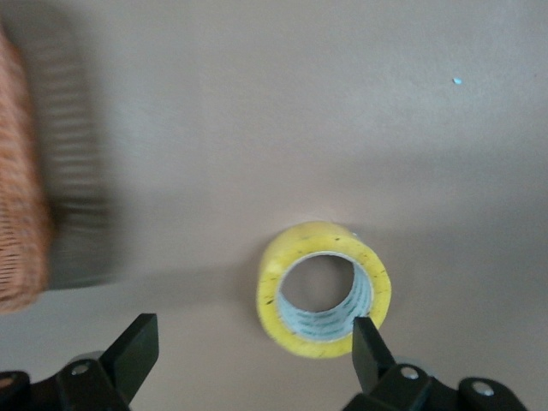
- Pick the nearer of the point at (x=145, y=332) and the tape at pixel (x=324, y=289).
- the point at (x=145, y=332)
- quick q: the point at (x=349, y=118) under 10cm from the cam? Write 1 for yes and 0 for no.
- 0
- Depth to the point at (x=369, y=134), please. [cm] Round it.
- 30cm
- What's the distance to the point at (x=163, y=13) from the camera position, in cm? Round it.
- 27cm
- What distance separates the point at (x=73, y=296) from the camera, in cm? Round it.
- 31cm
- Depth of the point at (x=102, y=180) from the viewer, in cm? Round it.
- 29cm
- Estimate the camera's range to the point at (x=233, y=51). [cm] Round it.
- 28cm
